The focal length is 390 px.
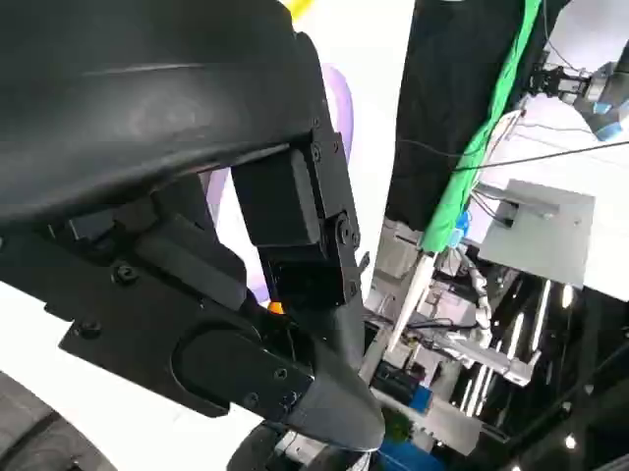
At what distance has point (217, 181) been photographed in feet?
0.803

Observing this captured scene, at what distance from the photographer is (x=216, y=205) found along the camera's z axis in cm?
25.0

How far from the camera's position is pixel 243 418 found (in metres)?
0.504
